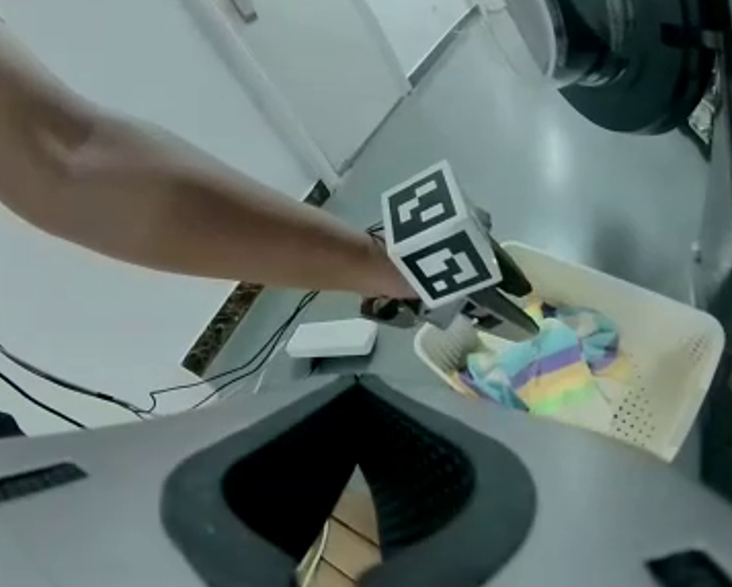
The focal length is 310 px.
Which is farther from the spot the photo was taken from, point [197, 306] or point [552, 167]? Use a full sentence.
Of the two, point [197, 306] and point [552, 167], the farther is point [197, 306].
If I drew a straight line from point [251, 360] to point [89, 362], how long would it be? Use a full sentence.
A string stretched from point [251, 360] to point [89, 362] would measure 49.3 centimetres.
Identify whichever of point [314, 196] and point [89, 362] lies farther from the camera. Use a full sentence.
Depth comparison of point [314, 196] and point [89, 362]: the farther is point [314, 196].
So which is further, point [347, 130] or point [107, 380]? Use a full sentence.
Of the pair point [347, 130] and point [107, 380], the one farther out is point [347, 130].
